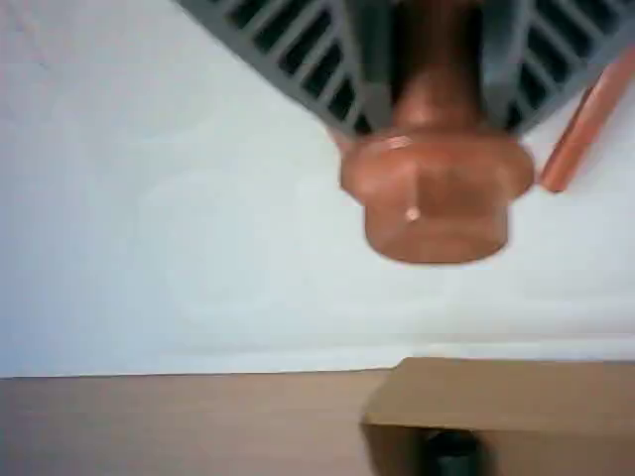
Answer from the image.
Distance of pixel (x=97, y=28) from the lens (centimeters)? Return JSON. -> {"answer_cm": 28.1}
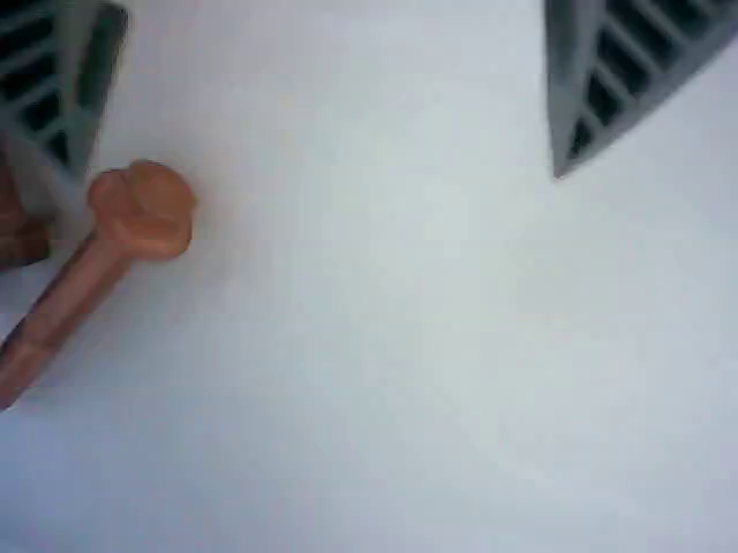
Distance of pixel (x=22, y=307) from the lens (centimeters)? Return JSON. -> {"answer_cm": 16.0}
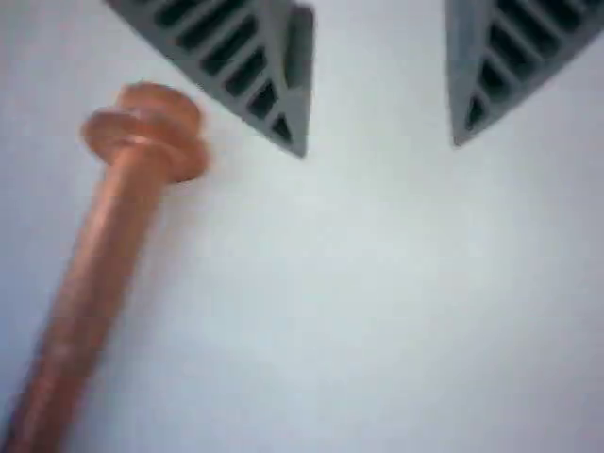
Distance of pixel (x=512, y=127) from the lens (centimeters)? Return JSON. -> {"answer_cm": 15.0}
